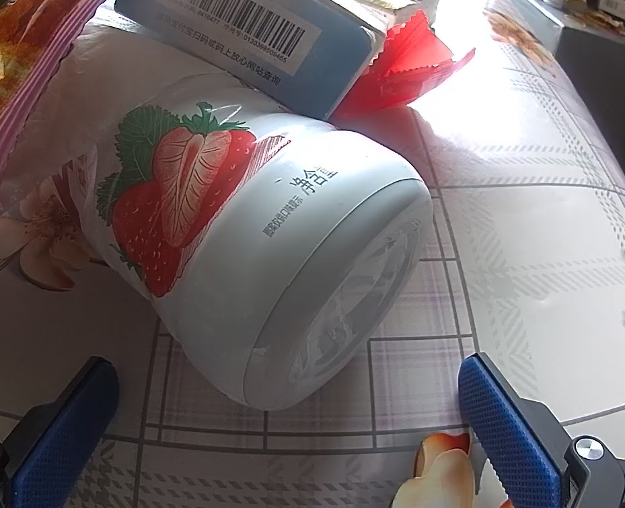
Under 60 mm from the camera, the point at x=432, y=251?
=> no
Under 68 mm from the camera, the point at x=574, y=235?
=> no
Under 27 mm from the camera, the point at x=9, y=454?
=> no
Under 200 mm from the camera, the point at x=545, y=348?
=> yes
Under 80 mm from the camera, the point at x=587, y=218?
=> no
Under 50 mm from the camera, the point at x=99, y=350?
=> no
